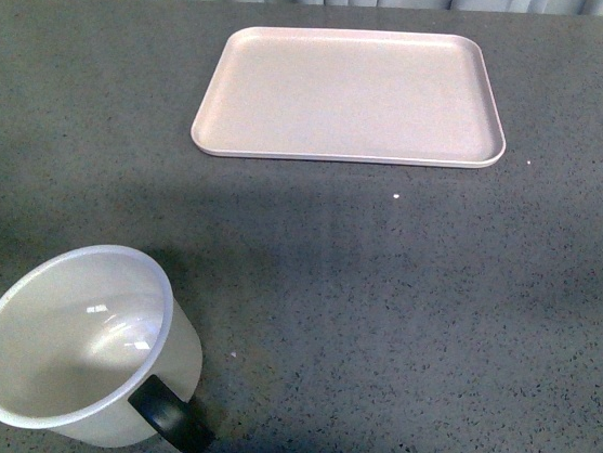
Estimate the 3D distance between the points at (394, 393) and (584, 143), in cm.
32.2
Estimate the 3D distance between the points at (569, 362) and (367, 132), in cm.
26.1
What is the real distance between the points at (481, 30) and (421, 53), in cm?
8.5
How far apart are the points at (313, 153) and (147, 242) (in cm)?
17.2
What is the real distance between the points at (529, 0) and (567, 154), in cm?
29.6
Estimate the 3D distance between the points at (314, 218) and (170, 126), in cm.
19.4
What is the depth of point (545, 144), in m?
0.432
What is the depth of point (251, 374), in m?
0.289
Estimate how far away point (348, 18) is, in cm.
57.6
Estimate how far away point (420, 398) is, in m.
0.280
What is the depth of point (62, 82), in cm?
48.9
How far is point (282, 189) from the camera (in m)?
0.388
